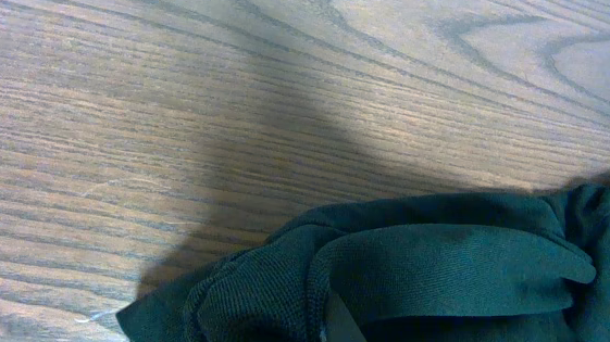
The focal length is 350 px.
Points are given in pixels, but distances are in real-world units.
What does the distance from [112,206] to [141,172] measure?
0.086 feet

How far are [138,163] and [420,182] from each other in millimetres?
189

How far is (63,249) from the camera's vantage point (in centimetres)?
19.4

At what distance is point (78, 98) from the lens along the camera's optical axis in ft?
0.709

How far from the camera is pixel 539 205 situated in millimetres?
260

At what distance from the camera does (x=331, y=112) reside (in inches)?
9.89

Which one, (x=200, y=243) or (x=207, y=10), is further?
(x=207, y=10)

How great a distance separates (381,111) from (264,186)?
10.3 cm

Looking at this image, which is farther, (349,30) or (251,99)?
(349,30)

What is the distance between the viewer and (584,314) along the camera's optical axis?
0.241 meters

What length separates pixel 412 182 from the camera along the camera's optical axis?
252mm

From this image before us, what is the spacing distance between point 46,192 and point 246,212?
0.377ft

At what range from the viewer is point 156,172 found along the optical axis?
0.216 m

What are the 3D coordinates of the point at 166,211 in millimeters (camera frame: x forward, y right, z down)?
(211, -83, 24)

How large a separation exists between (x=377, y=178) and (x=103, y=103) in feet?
0.605

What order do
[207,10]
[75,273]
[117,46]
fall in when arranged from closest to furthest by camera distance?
[75,273] → [117,46] → [207,10]

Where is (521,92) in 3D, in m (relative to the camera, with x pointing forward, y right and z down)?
(0.293, 0.178, -0.065)

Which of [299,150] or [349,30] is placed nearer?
[299,150]

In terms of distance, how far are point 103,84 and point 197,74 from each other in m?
0.058

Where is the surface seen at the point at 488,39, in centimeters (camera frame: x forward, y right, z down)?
(29.9, 15.4, -11.0)

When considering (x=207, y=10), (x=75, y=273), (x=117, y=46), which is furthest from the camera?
(x=207, y=10)

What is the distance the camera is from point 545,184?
27.7 centimetres

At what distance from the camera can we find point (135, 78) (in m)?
0.226
